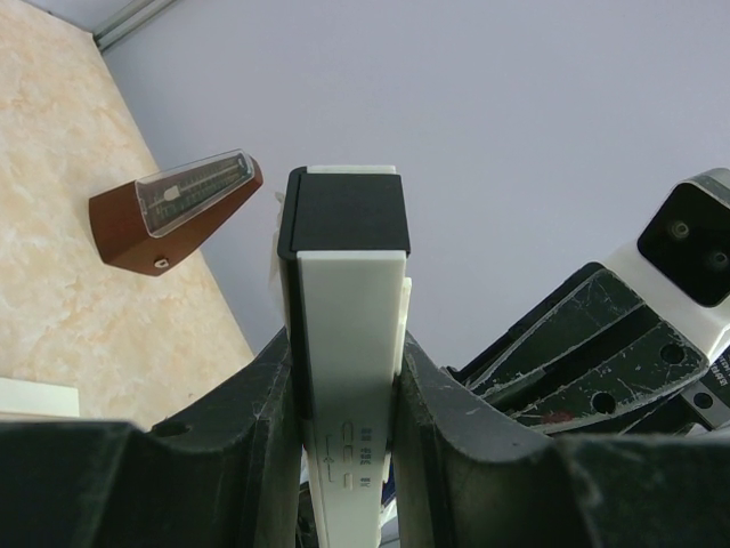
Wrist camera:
<question>camera to the surface at x=445, y=184 distance pls
Measure in metres.</question>
<answer>0.784</answer>
<question>What is the distance between the camera and the surface at x=609, y=91 in metres?</question>
<answer>0.735</answer>
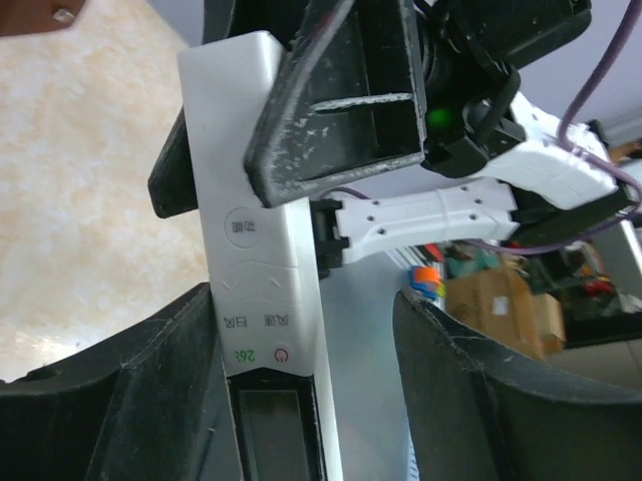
<question>camera to the surface at x=345, y=209 distance pls
Measure in metres.</question>
<answer>0.491</answer>
<question>What is the distance between the camera and the surface at x=54, y=280 in metres?</question>
<answer>0.378</answer>
